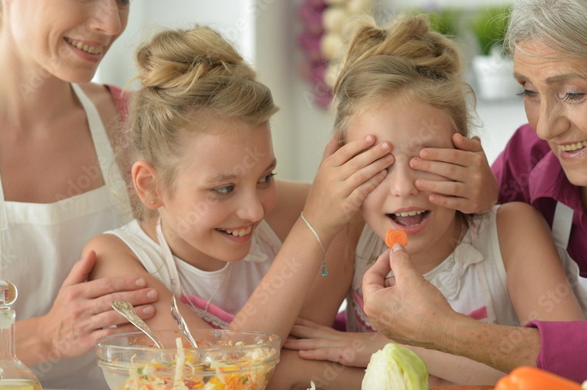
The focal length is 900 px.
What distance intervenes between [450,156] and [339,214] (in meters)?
0.22

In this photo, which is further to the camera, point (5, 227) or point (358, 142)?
point (5, 227)

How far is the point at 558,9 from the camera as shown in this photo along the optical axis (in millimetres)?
1482

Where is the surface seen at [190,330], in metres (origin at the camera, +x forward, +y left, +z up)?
(1.41, 0.16, -0.21)

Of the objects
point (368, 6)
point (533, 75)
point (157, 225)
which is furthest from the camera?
point (368, 6)

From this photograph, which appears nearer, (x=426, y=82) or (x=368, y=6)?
(x=426, y=82)

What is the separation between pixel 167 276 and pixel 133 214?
206mm

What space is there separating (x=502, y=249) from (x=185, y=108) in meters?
0.65

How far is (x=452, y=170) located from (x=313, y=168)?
87.0 inches

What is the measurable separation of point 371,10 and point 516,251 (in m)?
2.06

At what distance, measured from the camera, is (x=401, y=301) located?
129 cm

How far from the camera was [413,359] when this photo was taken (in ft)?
3.98

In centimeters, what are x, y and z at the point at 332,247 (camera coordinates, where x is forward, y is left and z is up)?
(174, -8, -10)

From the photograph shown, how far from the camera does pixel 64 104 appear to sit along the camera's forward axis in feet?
6.82

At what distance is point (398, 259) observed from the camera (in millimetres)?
1316

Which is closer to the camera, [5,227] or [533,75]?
[533,75]

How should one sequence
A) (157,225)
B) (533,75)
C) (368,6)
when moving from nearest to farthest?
(533,75) < (157,225) < (368,6)

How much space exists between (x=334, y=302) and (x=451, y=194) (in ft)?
1.13

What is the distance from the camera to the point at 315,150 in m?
3.68

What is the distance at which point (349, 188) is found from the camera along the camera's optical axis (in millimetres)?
1546

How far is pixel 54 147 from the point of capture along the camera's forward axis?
1999mm

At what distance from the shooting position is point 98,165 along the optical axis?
2023 mm

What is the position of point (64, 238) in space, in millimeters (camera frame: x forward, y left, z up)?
(1894, 482, -92)
